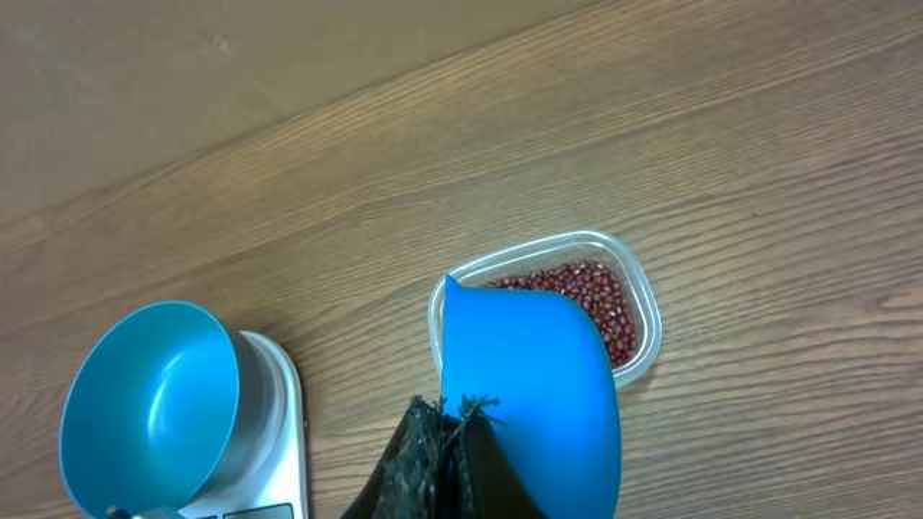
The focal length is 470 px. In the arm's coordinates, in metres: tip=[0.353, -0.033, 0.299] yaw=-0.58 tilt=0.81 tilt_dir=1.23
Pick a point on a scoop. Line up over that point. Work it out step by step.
Scoop: at (527, 389)
Where the gripper would land: (551, 429)
Offset right in the image ≈ 0.015 m, ignoring height (the point only appears left of the landing spot because of the viewpoint)
Offset up in the image ≈ 0.008 m
Image right, in the arm's axes = (cos(yaw), sin(yaw)) = (cos(-0.58), sin(-0.58)) = (0.836, -0.548)
Image up, in the arm's axes = (-sin(yaw), cos(yaw)) = (0.548, 0.836)
Move = offset right * image right + offset up * image up = 0.015 * (0.836, -0.548) + 0.008 * (0.548, 0.836) = (0.017, -0.002) m
New position = tip + move = (0.353, -0.033) + (0.017, -0.002) = (0.370, -0.035) m
Distance to move = sqrt(0.017^2 + (-0.002)^2) = 0.017 m
Already lined up (within 0.02 m)? 0.017 < 0.02, so yes
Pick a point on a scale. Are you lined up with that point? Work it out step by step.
Scale: at (281, 418)
Where the gripper would land: (551, 429)
Offset right in the image ≈ -0.230 m
Offset up in the image ≈ 0.007 m
Image right, in the arm's axes = (cos(yaw), sin(yaw)) = (cos(-0.58), sin(-0.58)) = (0.836, -0.548)
Image up, in the arm's axes = (-sin(yaw), cos(yaw)) = (0.548, 0.836)
Move = offset right * image right + offset up * image up = -0.230 * (0.836, -0.548) + 0.007 * (0.548, 0.836) = (-0.188, 0.132) m
New position = tip + move = (0.353, -0.033) + (-0.188, 0.132) = (0.165, 0.099) m
Distance to move = sqrt((-0.188)^2 + 0.132^2) = 0.230 m
Lined up (within 0.02 m)? 0.230 >= 0.02, so no
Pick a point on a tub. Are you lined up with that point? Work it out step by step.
Tub: at (651, 325)
Where the gripper would land: (551, 429)
Offset right in the image ≈ 0.075 m
Offset up in the image ≈ 0.067 m
Image right, in the arm's axes = (cos(yaw), sin(yaw)) = (cos(-0.58), sin(-0.58)) = (0.836, -0.548)
Image up, in the arm's axes = (-sin(yaw), cos(yaw)) = (0.548, 0.836)
Move = offset right * image right + offset up * image up = 0.075 * (0.836, -0.548) + 0.067 * (0.548, 0.836) = (0.099, 0.015) m
New position = tip + move = (0.353, -0.033) + (0.099, 0.015) = (0.452, -0.018) m
Distance to move = sqrt(0.099^2 + 0.015^2) = 0.100 m
Lined up (within 0.02 m)? 0.100 >= 0.02, so no
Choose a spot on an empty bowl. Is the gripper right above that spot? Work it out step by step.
Empty bowl: at (144, 404)
Where the gripper would land: (551, 429)
Offset right in the image ≈ -0.361 m
Offset up in the image ≈ 0.020 m
Image right, in the arm's axes = (cos(yaw), sin(yaw)) = (cos(-0.58), sin(-0.58)) = (0.836, -0.548)
Image up, in the arm's axes = (-sin(yaw), cos(yaw)) = (0.548, 0.836)
Move = offset right * image right + offset up * image up = -0.361 * (0.836, -0.548) + 0.020 * (0.548, 0.836) = (-0.291, 0.215) m
New position = tip + move = (0.353, -0.033) + (-0.291, 0.215) = (0.062, 0.182) m
Distance to move = sqrt((-0.291)^2 + 0.215^2) = 0.362 m
Lined up (within 0.02 m)? 0.362 >= 0.02, so no
